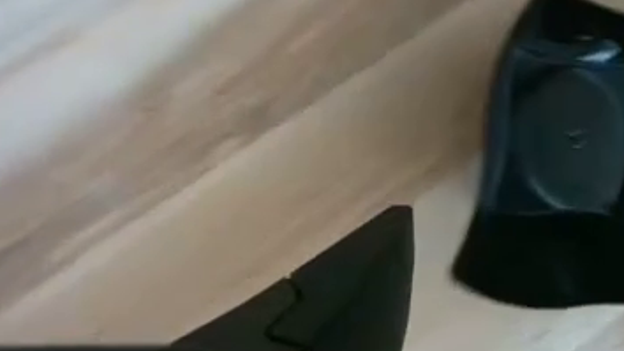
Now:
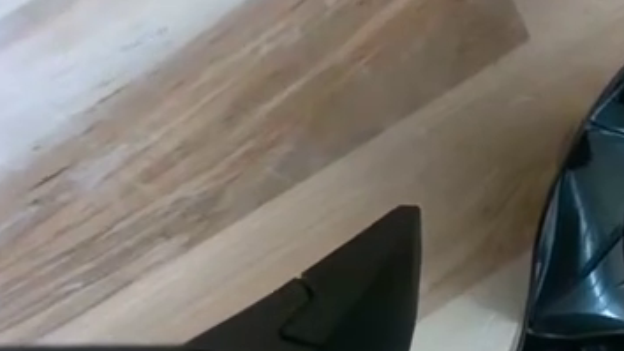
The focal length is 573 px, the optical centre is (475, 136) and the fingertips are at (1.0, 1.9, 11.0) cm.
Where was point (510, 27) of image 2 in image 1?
out of view
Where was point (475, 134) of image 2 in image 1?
[450, 56]
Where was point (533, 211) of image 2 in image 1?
[485, 116]
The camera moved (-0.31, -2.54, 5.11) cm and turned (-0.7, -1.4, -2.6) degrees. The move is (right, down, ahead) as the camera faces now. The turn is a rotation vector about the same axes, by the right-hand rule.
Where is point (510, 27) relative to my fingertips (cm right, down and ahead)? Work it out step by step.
Same point in image 1: out of view, so can't triangulate
Depth: about 11.7 cm
Right of the camera = (x - centre x) * depth / focal length = (510 - 475) * 11.7 / 573 = 0.7 cm
Down from the camera = (y - centre y) * depth / focal length = (27 - 136) * 11.7 / 573 = -2.2 cm
Offset = (right, down, depth) - fingertips = (0.7, -2.2, 11.7) - (1.0, 1.9, 11.0) = (-0.3, -4.1, 0.7) cm
If I closed now, would that point be between the fingertips? no
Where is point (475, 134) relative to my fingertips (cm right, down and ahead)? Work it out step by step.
Same point in image 1: (450, 56)
Lens distortion: small
Without the rotation = (450, 56) rotated by (0.7, 1.4, 2.6) degrees = (468, 48)
Parallax in y = 48 - 134 = -86 px
Pixels from centre = 48 - 136 = -88 px
Depth = (focal length * move down - pixels from centre * move ahead) / parallax = (573 * (-2.54) - (-88) * 5.11) / (-86) = (-1455.42 - (-449.68)) / (-86) = -1005.74 / (-86) = 11.7 cm
Right of the camera = (x - centre x) * depth / focal length = (475 - 475) * 11.7 / 573 = 0.0 cm
Down from the camera = (y - centre y) * depth / focal length = (134 - 136) * 11.7 / 573 = 0.0 cm
Offset = (right, down, depth) - fingertips = (0.0, 0.0, 11.7) - (1.0, 1.9, 11.0) = (-1.0, -1.9, 0.7) cm
If I closed now, would that point be between the fingertips? maybe
